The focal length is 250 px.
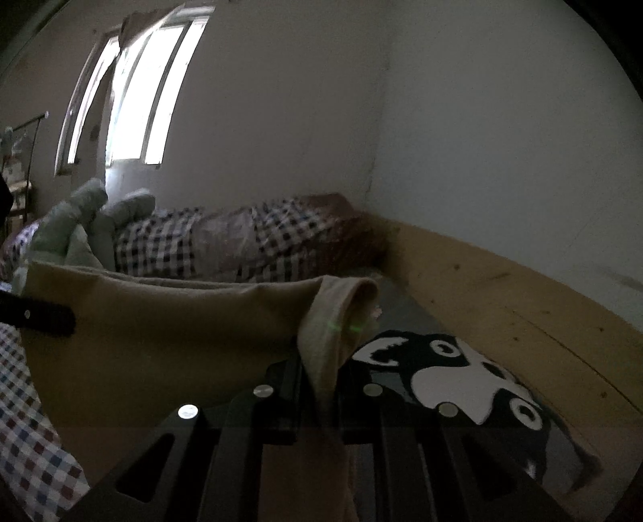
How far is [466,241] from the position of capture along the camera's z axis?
1.898ft

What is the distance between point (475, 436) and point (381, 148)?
1.381 meters

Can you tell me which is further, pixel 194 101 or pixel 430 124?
pixel 194 101

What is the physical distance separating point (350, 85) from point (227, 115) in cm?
69.8

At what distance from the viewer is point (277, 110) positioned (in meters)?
1.067

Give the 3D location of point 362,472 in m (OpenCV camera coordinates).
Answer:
(0.054, 0.228, 0.222)

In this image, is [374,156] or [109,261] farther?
[374,156]

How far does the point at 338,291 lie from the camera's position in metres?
0.113

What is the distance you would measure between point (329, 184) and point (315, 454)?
1.307m

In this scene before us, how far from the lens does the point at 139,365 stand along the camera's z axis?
0.113m

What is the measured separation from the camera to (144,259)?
0.710m

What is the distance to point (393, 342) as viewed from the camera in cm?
48.4

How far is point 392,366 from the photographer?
409mm

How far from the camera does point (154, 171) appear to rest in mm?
1034

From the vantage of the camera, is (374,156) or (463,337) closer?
(463,337)

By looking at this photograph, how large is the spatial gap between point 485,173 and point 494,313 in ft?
1.271

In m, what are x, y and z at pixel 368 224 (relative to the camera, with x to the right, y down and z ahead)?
(0.196, -0.207, 0.914)
